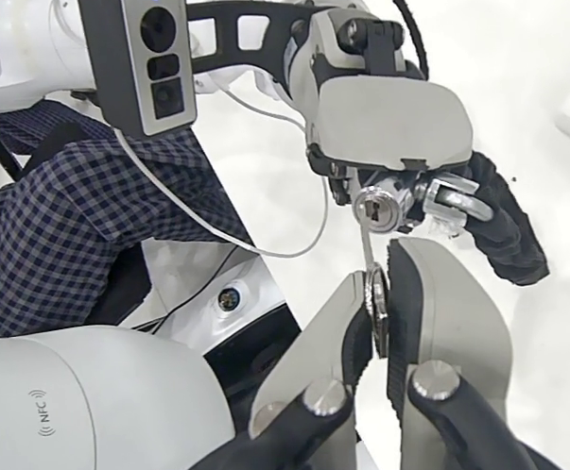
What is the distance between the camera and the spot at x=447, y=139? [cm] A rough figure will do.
16 cm
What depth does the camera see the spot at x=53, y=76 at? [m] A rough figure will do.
0.43 m
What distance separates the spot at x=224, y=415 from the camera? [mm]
544 mm
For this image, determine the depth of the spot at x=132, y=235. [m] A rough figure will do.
0.89 m
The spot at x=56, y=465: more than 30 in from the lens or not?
no
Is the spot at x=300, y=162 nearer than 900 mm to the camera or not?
yes
